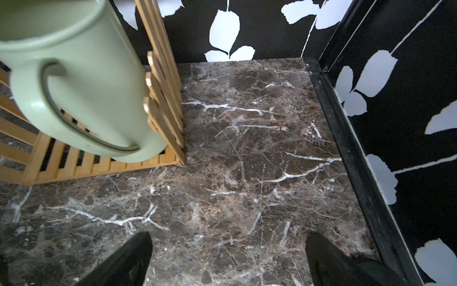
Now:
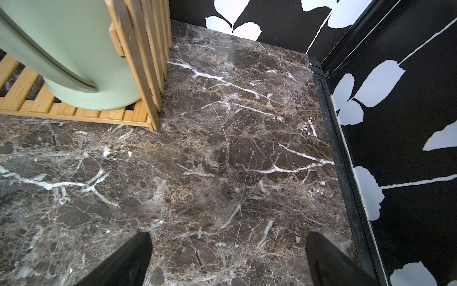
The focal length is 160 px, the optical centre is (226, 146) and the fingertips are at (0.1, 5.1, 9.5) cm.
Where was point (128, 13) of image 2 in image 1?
[155, 102]
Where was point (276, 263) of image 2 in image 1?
[298, 257]
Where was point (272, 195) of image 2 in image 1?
[286, 199]
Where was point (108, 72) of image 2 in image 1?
[145, 135]
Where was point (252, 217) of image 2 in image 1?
[271, 222]
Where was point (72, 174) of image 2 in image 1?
[133, 211]
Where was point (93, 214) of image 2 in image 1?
[153, 238]
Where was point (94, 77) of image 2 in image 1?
[136, 141]
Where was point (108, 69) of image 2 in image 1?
[145, 133]
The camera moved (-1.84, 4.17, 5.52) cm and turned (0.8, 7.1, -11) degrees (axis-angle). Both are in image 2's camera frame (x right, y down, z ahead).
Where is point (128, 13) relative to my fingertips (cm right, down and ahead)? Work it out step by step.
Same point in image 1: (155, 102)
Lens distortion: small
Without the rotation = (155, 102) rotated by (-0.8, -7.1, 11) degrees = (141, 86)
Disparity in y = 86 - 13 = 73 px
Pixels from centre = 86 - 146 = -60 px
Depth = (focal length * move down - pixels from centre * move ahead) / disparity = (160 * 4.17 - (-60) * 5.52) / 73 = (667.2 - (-331.2)) / 73 = 998.4 / 73 = 13.7 cm
Right of the camera ~ -8.4 cm
Down from the camera ~ -10.7 cm
Offset = (right, down, depth) - fingertips = (-8.4, -10.7, 13.7) - (0.1, 5.1, 9.5) = (-8.5, -15.8, 4.2) cm
Between the fingers? no
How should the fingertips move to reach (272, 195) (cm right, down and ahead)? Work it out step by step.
Same point in image 1: (286, 199)
Lens distortion: small
Without the rotation = (286, 199) rotated by (-0.8, -7.1, 11) degrees = (254, 208)
Disparity in x = 254 - 272 = -18 px
Pixels from centre = 254 - 226 = 28 px
Depth = (focal length * move right - pixels from centre * move ahead) / disparity = (160 * (-1.84) - 28 * 5.52) / (-18) = (-294.4 - 154.56) / (-18) = -448.96 / (-18) = 24.9 cm
Right of the camera ~ 7.2 cm
Down from the camera ~ 7.0 cm
Offset = (right, down, depth) - fingertips = (7.2, 7.0, 24.9) - (0.1, 5.1, 9.5) = (7.1, 1.9, 15.4) cm
Between the fingers? no
